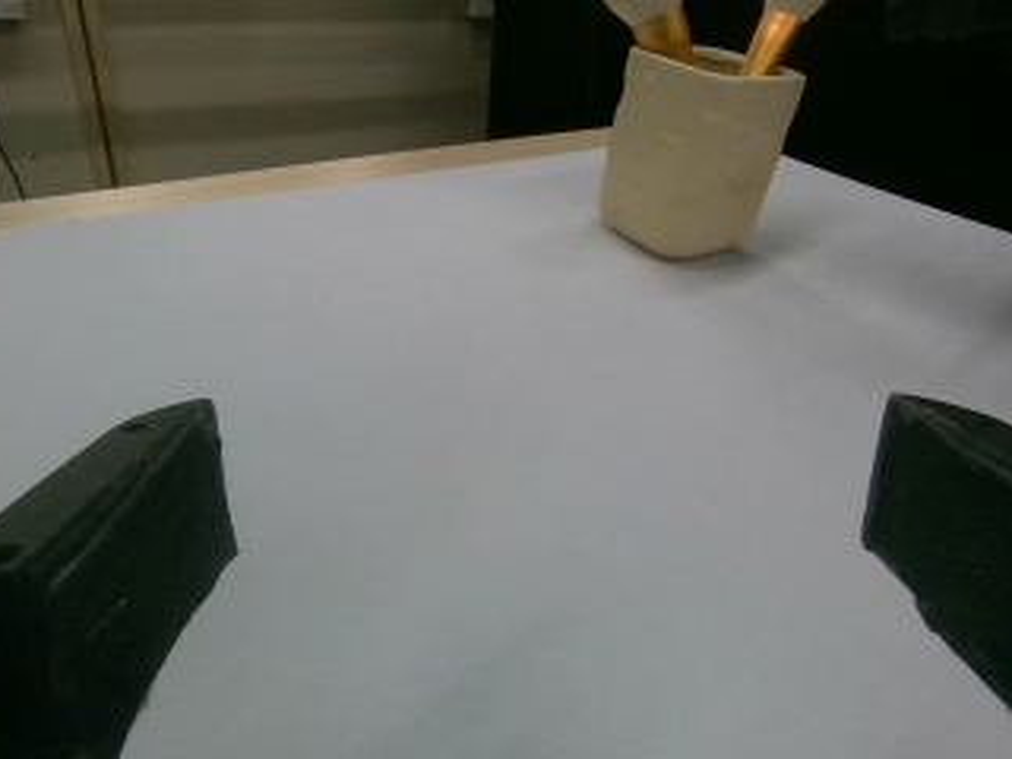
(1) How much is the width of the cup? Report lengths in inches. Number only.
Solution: 3.8
